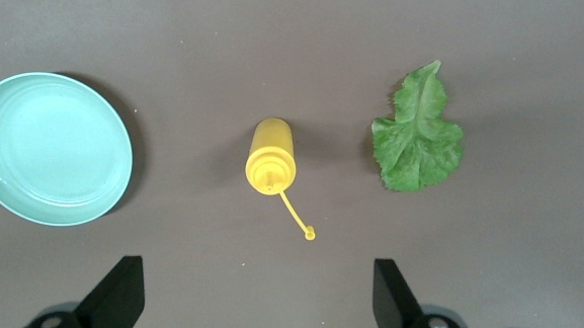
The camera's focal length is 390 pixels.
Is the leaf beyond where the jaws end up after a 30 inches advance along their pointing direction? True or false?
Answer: false
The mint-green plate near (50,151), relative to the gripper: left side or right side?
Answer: left
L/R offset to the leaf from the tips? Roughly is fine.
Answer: right by 7 inches
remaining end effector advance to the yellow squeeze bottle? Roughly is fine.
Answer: 8 inches
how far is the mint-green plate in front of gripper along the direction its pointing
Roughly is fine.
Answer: 13 inches
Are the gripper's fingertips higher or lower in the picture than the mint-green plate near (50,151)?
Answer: lower
